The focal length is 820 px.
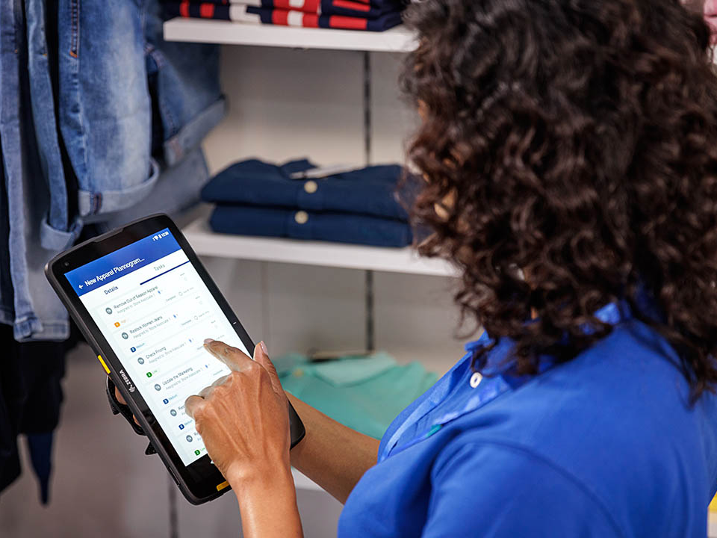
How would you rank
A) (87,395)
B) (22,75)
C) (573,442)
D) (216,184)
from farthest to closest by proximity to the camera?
(87,395), (216,184), (22,75), (573,442)

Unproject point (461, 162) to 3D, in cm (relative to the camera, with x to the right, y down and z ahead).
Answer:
(7, -7, 55)

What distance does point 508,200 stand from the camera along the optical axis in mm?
542

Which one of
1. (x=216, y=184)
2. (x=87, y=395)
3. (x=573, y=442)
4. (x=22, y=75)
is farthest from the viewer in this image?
(x=87, y=395)

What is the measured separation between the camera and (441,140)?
56 centimetres

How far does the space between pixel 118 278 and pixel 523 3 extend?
0.51 meters

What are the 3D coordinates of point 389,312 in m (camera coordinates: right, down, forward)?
(0.06, 0.08, 1.53)

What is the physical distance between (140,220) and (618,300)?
52 cm

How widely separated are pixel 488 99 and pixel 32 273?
799 mm

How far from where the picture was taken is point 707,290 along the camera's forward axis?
575mm

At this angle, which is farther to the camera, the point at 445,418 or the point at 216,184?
the point at 216,184

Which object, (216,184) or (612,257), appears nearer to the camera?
(612,257)

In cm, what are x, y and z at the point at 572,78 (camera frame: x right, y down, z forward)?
(13, -12, 51)

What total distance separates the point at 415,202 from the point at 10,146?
0.67 m

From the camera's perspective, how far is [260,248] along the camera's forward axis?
4.10ft

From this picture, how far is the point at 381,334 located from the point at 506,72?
105 cm

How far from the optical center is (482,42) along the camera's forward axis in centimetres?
53

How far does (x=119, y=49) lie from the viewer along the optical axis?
1.09 meters

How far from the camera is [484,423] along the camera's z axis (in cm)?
57

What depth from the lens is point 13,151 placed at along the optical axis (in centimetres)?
105

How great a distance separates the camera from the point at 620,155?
0.53 metres

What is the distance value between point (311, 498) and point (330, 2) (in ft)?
3.14

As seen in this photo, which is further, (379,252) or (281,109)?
(281,109)
